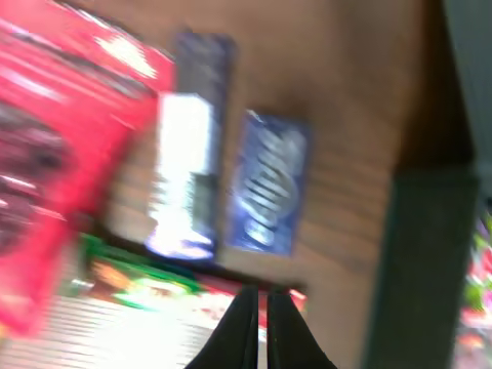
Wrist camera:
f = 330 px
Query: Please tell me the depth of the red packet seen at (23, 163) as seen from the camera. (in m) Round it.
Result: 0.16 metres
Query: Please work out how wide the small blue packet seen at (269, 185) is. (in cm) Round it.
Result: 4 centimetres
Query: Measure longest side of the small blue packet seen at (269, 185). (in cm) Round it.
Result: 8 centimetres
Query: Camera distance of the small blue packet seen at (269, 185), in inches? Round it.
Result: 7 inches
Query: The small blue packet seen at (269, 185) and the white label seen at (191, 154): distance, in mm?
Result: 47 millimetres
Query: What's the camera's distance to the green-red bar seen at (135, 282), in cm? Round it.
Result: 19 centimetres
